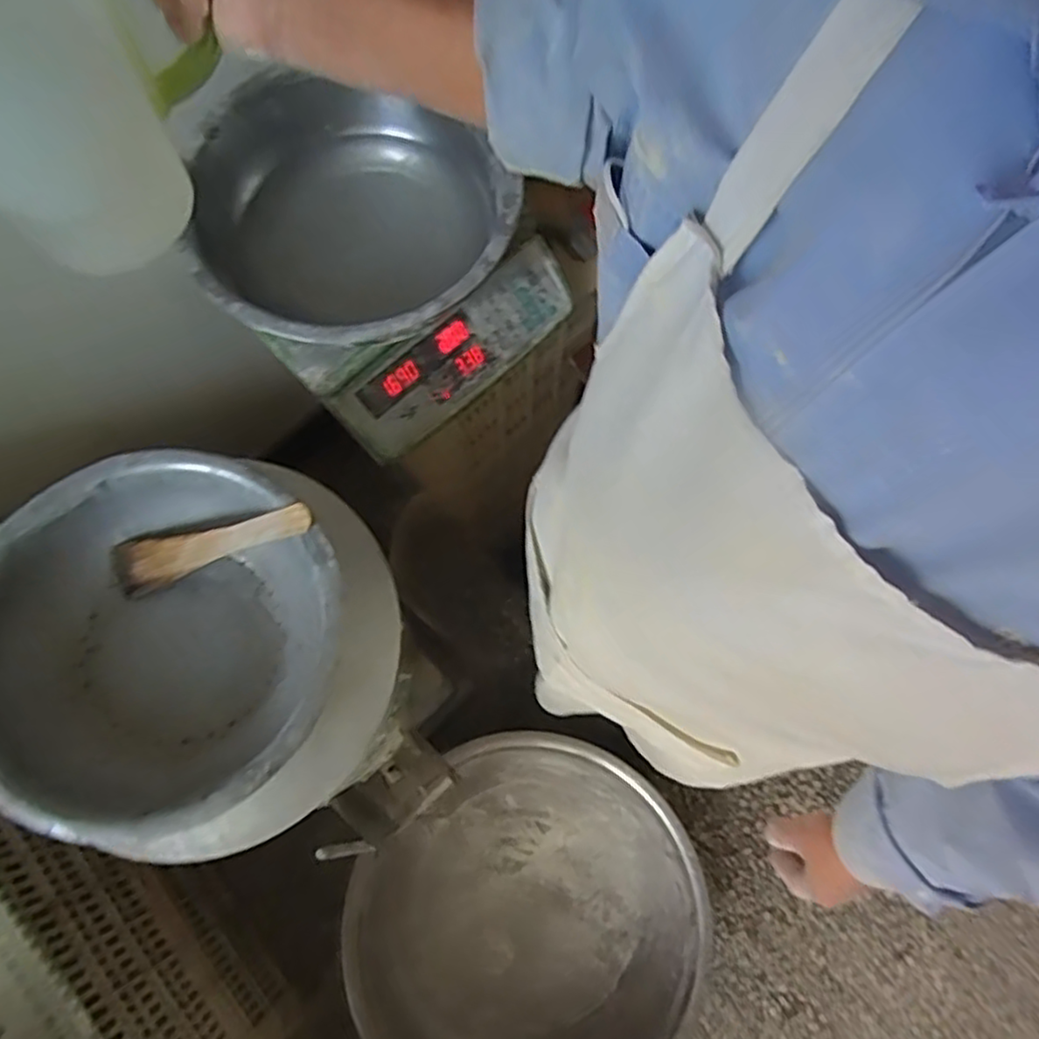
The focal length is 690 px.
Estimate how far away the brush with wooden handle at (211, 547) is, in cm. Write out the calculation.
Edges: (115, 573), (309, 510)
Real size ≈ 17.9 cm
Apparent size = √((309 − 115)² + (573 − 510)²) = 204 px
Distance = focal length × real size ÷ apparent size = 690 × 17.9 ÷ 204 = 60.5 cm
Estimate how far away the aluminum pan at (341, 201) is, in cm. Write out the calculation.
Edges: (194, 205), (521, 205)
Real size ≈ 33.4 cm
Apparent size = 521 − 194 = 327 px
Distance = focal length × real size ÷ apparent size = 690 × 33.4 ÷ 327 = 70.5 cm
